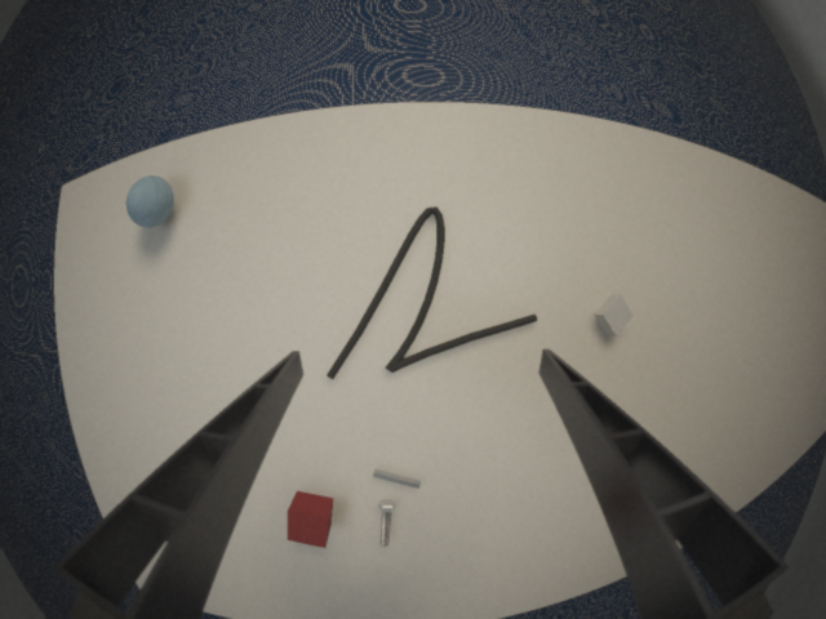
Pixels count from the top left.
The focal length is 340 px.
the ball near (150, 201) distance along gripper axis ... 10 cm
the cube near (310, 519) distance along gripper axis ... 3 cm
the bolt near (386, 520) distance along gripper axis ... 5 cm
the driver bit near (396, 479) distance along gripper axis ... 7 cm
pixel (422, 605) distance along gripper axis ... 2 cm
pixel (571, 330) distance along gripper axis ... 13 cm
